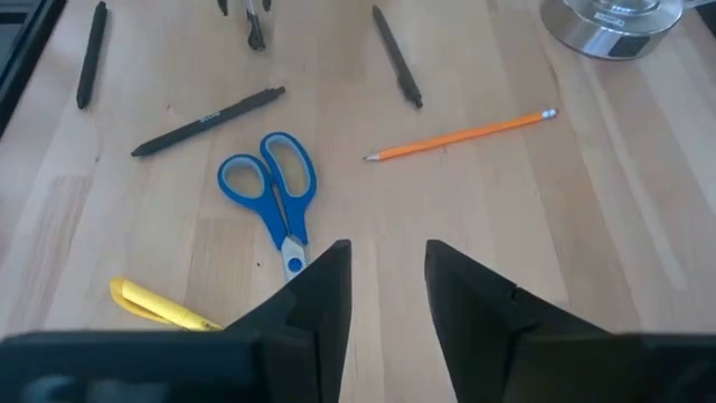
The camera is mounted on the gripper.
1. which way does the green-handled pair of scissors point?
The scissors' handles are blue, not green, and the blades point toward the bottom of the photo.
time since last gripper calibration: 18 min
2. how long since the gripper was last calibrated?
It was last calibrated 18 minutes ago.
3. What advance is still needed to bring the fingertips level with the scissors seen at <295, 213>, in mm? Just the number.
166
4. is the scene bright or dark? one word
Bright
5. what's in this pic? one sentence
A wooden tabletop with blue-handled scissors, an orange pencil, several dark pens, a yellow item and a shiny metal object, with black gripper fingers at the bottom.
